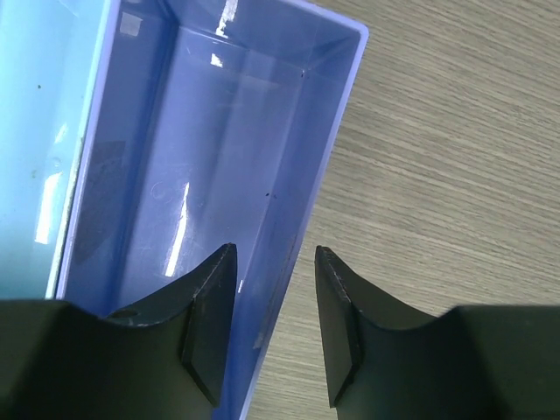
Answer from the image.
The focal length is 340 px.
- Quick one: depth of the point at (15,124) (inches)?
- 6.4 inches
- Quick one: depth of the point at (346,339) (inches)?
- 3.0 inches
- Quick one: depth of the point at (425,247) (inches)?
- 8.1 inches
